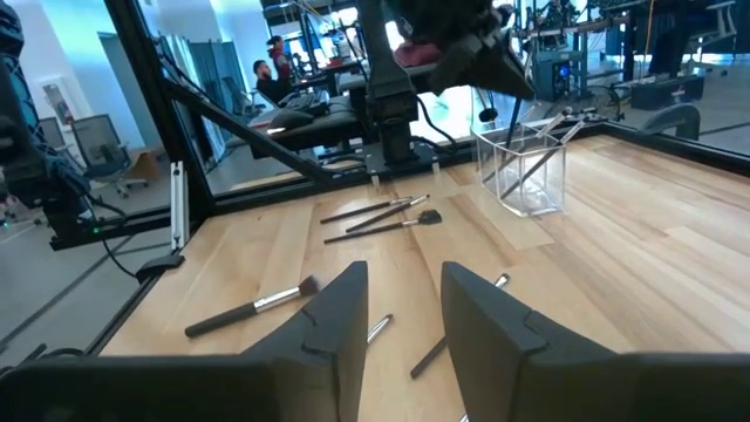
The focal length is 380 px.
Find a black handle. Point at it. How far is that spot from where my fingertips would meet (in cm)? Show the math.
Where the fingertips would meet: pixel (408, 278), depth ~ 10.9 cm
Black handle: pixel (238, 314), depth ~ 37.0 cm
Ahead = object depth - fingertip depth = 37.0 - 10.9 = 26.1 cm
Right of the fingertips ~ -14.0 cm
Down from the fingertips ~ 7.9 cm
Total distance = sqrt(ahead**2 + right**2 + down**2) = sqrt(26.1**2 + (-14.0)**2 + 7.9**2) = 30.7 cm
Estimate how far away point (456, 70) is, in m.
0.356
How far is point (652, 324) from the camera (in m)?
0.271
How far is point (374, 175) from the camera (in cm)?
64.6
